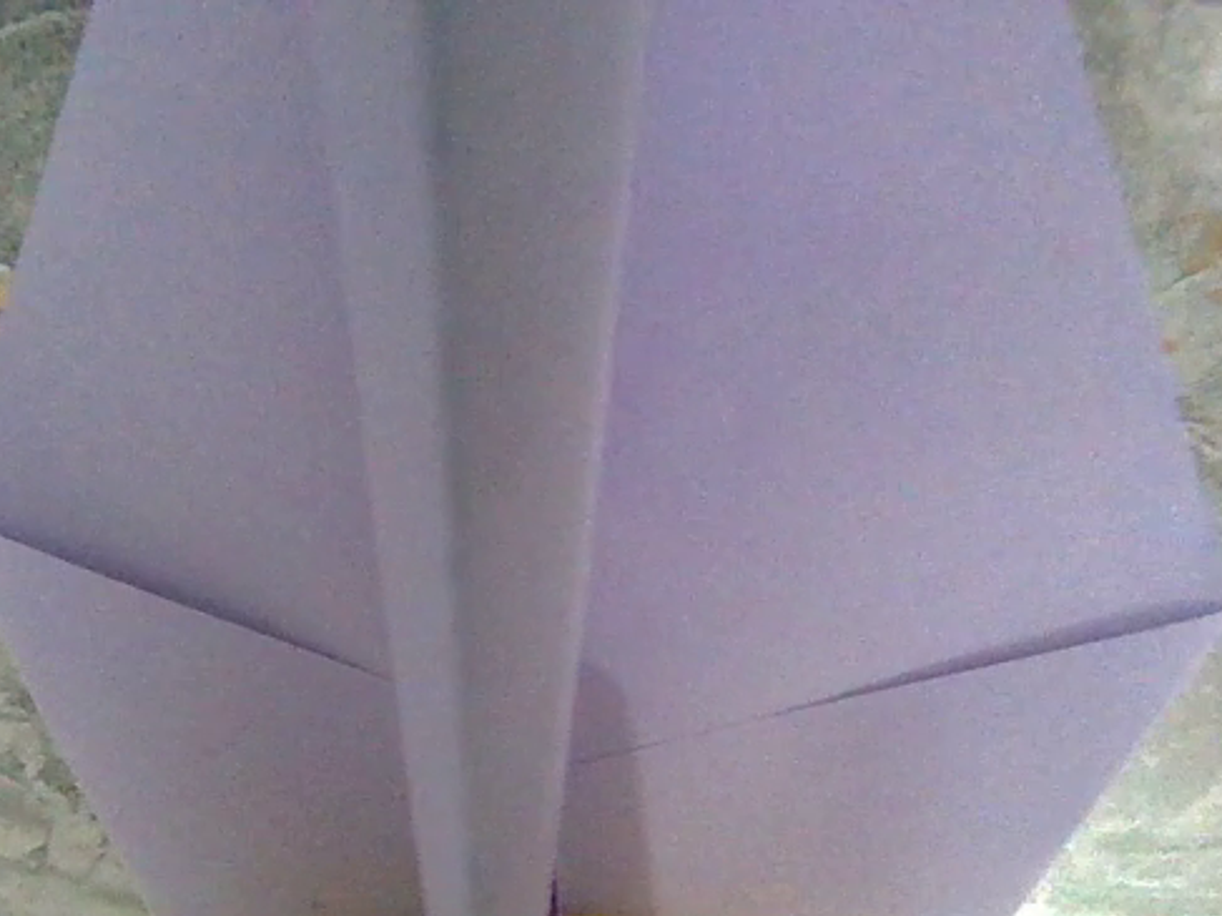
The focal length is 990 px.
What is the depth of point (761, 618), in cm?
8.3
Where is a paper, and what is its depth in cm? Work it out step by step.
Location: (329, 324)
Opposite edges: (25, 677), (1159, 362)
Size in the image = √((1159 − 25)² + (677 − 362)²) = 1177 px
Actual size ≈ 10.2 cm
Depth = focal length × actual size / size in the image = 990 × 10.2 / 1177 = 8.6 cm
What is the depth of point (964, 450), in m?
0.08
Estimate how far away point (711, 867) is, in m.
0.09
